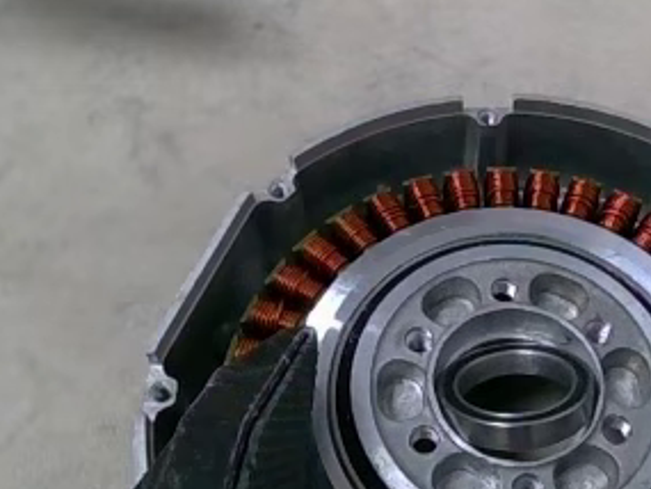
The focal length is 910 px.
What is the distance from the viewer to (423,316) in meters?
0.12

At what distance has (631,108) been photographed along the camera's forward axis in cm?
16.7

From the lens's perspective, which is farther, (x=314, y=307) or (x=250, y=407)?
(x=314, y=307)

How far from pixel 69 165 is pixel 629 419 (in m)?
0.12

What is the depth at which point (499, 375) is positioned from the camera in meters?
0.12

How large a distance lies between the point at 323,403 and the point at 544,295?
0.03 meters

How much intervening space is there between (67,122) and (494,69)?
0.09 m

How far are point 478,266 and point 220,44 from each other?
3.75 inches

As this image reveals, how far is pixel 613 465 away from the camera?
104mm

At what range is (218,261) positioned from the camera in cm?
12.6

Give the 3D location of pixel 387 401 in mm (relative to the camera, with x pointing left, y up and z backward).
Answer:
(-8, -19, -112)

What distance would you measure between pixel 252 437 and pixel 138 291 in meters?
0.08

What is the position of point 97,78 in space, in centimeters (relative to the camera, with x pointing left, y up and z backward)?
(4.6, 3.4, -18.9)

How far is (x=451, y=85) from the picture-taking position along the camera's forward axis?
0.579ft

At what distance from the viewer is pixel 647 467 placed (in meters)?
0.10

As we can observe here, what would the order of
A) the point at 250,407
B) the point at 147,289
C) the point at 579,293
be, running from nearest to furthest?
the point at 250,407 < the point at 579,293 < the point at 147,289

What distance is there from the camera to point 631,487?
3.96 inches

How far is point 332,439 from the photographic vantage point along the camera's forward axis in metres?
0.11

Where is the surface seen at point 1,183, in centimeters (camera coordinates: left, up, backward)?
(6.0, 1.1, -17.7)

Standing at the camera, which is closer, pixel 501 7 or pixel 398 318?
pixel 398 318

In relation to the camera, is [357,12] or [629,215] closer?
[629,215]

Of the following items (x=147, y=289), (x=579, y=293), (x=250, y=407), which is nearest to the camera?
(x=250, y=407)

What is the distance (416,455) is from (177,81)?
0.350 feet
